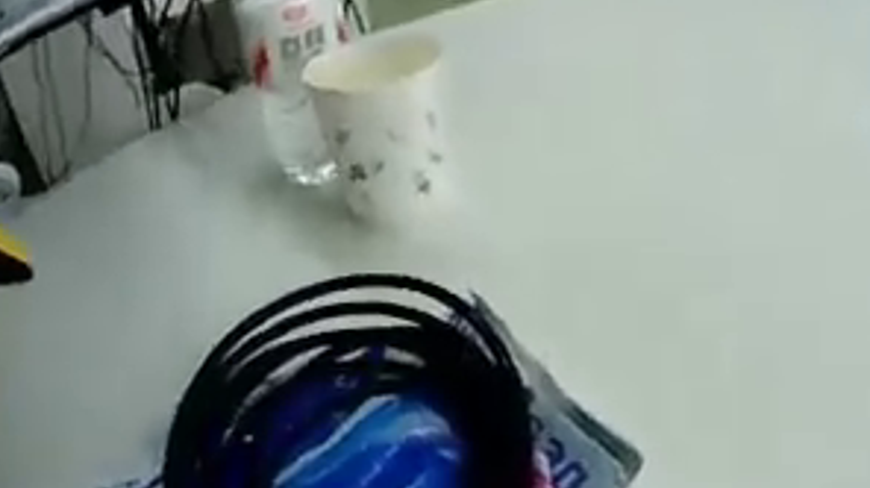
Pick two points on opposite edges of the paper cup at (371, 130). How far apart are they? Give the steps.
True size ≈ 5.2 cm
Edge pixels: (325, 134), (439, 126)
Size in the image = √((439 - 325)² + (134 - 126)²) = 114 px
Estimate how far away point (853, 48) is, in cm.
46.2
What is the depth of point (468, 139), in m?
0.366
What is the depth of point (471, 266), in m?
0.276
